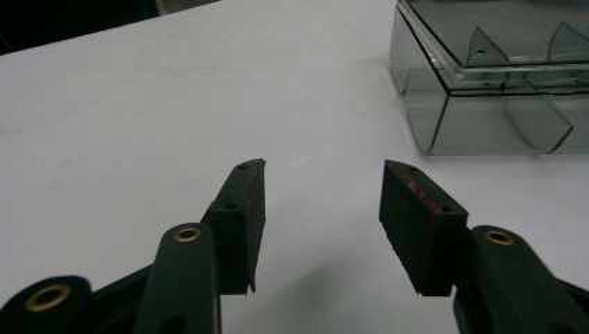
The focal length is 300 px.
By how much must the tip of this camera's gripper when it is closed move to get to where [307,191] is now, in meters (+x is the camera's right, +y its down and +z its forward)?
(-0.003, 0.005, 0.043)

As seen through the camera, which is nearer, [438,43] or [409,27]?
[438,43]

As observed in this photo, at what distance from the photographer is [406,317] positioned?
0.364ft

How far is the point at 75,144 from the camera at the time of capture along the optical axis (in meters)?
0.197

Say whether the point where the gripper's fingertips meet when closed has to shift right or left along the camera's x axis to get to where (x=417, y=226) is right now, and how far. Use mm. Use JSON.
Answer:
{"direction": "right", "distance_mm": 22}

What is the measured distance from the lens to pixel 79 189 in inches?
6.58

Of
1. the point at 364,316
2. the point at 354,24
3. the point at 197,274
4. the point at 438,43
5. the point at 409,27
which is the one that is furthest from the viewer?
the point at 354,24

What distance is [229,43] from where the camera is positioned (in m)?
0.294

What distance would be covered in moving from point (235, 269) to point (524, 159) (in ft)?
0.550

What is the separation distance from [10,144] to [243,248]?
221mm

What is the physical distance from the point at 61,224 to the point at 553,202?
24.1cm

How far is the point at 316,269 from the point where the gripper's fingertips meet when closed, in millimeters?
38

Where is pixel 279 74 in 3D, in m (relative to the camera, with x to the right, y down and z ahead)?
(-0.012, -0.075, 0.245)

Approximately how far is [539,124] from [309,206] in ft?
0.402

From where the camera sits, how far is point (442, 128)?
0.152 meters

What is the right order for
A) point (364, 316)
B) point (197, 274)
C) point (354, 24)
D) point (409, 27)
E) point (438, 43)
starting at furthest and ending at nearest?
point (354, 24), point (409, 27), point (438, 43), point (364, 316), point (197, 274)

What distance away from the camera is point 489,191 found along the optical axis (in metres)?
0.150

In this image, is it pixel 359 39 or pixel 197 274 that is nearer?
pixel 197 274

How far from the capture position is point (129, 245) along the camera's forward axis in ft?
0.459

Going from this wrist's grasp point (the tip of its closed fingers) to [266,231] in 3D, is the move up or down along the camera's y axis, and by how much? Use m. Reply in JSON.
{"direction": "down", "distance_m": 0.023}

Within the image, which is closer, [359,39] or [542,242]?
[542,242]

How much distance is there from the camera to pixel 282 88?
0.230 metres

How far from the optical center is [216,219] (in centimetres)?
7.3

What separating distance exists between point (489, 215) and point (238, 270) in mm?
123

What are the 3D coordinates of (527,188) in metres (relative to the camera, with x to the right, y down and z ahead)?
(0.116, 0.011, 0.149)

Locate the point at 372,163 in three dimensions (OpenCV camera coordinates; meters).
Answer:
(0.044, -0.002, 0.168)

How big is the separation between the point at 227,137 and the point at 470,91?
0.136m
